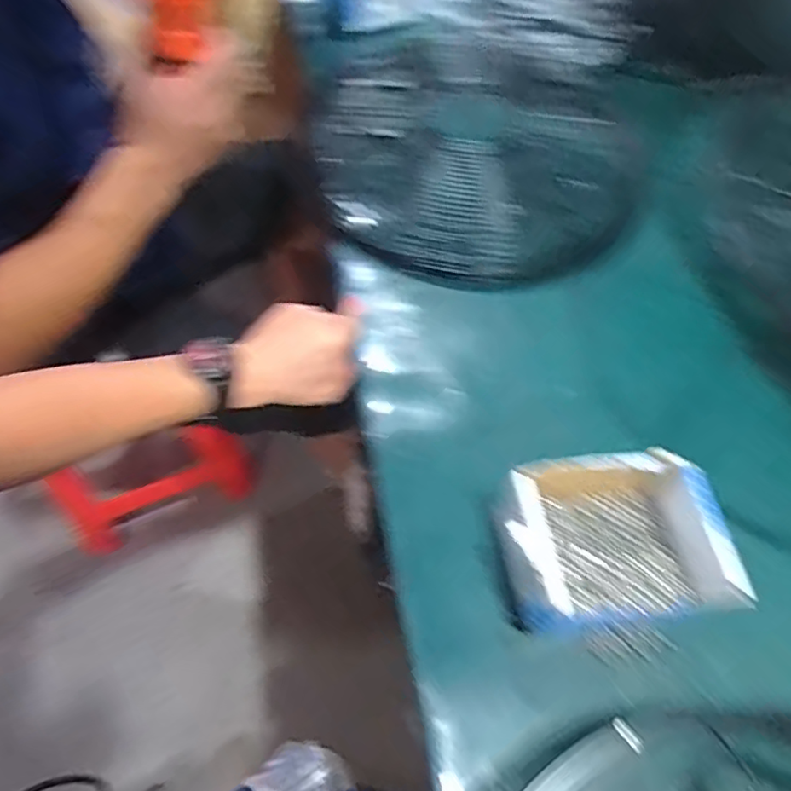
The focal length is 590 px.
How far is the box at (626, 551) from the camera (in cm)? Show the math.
Endpoints: (501, 555), (727, 527)
True span ≈ 17.0 cm
Apparent span = √((727 − 501)² + (555 − 527)²) = 228 px
Distance from the camera = focal length × true span / apparent span = 590 × 17.0 / 228 = 44.0 cm
